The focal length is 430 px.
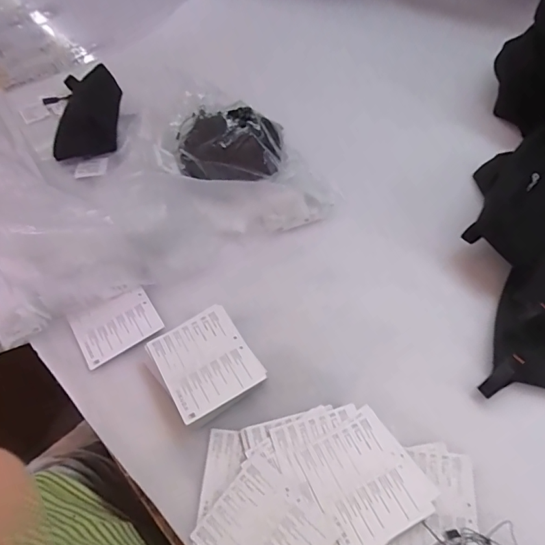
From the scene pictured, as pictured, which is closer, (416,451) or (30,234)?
(416,451)

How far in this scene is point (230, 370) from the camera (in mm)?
448

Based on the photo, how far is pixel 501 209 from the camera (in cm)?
51.7

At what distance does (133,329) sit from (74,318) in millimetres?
72

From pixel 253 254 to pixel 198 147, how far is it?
0.532 ft

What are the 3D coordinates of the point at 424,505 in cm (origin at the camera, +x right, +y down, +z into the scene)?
(13.7, 20.9, 38.9)

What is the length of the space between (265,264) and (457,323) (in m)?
0.243

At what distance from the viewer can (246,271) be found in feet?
1.761

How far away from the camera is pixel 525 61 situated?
0.629m

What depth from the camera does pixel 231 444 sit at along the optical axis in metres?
0.426

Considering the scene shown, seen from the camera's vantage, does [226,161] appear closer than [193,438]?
No

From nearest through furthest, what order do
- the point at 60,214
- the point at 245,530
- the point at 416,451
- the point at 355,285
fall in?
the point at 245,530, the point at 416,451, the point at 60,214, the point at 355,285

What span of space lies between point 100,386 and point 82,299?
0.101m

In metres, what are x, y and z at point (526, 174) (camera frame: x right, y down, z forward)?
(0.297, -0.115, 0.506)

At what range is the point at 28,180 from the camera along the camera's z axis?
0.517 meters

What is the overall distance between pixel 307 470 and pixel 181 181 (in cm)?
33.3

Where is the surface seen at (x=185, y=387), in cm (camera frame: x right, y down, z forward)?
(-8.7, 11.5, 43.3)

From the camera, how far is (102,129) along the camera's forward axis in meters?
0.655

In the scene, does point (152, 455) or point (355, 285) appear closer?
point (152, 455)

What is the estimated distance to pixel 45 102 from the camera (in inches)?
27.10

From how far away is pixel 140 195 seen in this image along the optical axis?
0.470 metres

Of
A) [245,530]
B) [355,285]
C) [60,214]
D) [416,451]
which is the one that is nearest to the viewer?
[245,530]

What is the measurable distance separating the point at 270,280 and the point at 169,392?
18.2 centimetres
